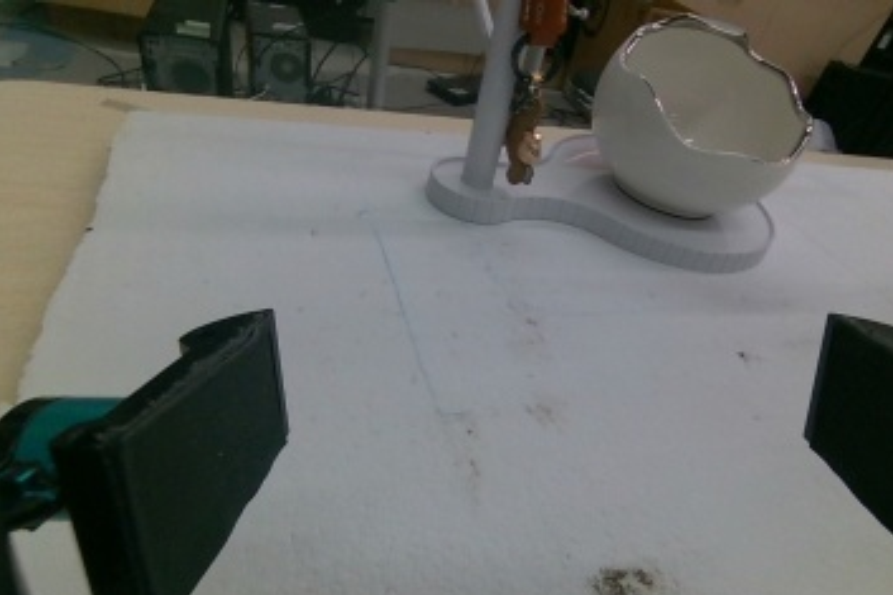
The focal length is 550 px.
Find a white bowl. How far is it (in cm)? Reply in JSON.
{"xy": [702, 120], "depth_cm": 40.1}
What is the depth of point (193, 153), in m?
0.317
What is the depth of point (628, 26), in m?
2.158
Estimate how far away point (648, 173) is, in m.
0.336
